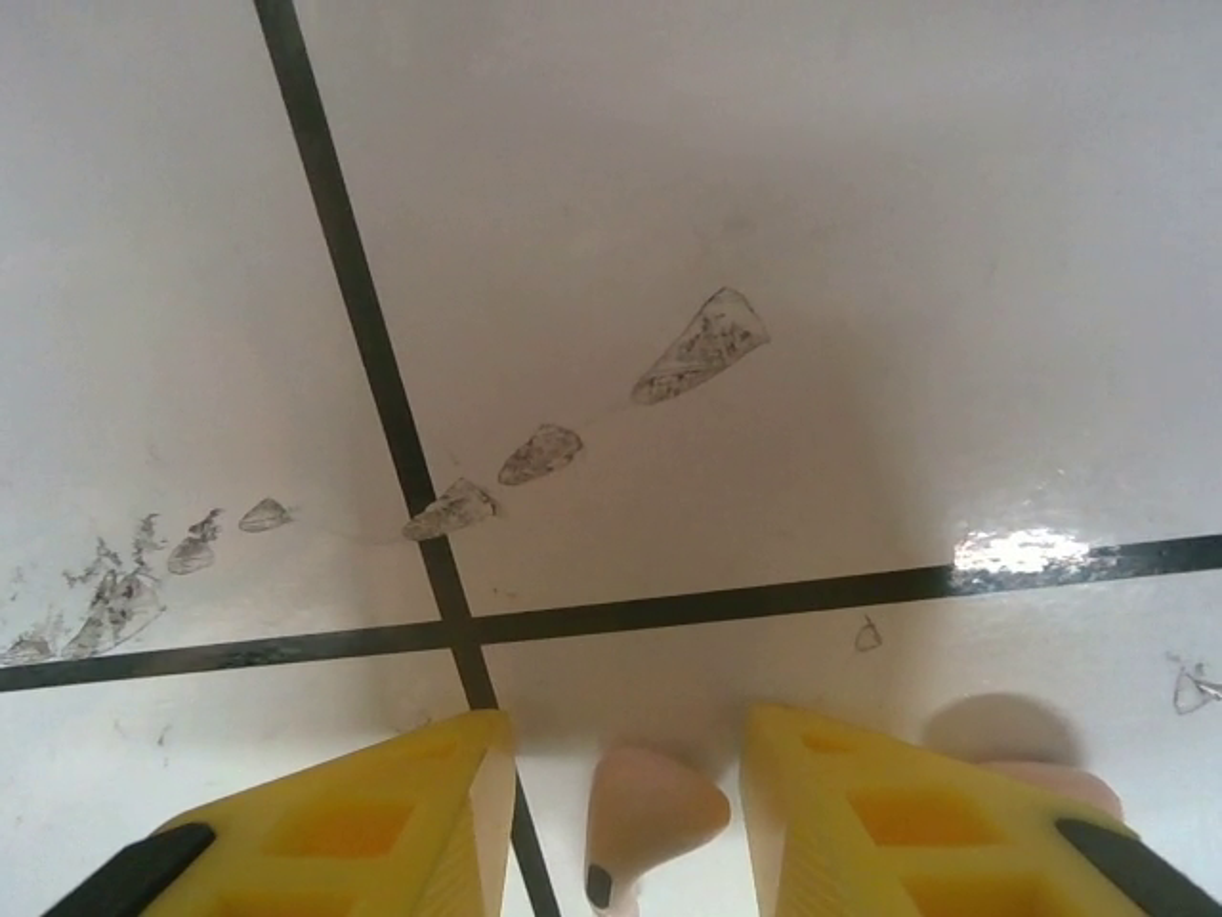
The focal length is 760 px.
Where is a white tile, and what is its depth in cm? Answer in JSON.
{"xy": [957, 201], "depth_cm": 6.9}
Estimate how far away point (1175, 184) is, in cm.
6.6
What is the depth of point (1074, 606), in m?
0.081
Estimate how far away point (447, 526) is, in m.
0.089
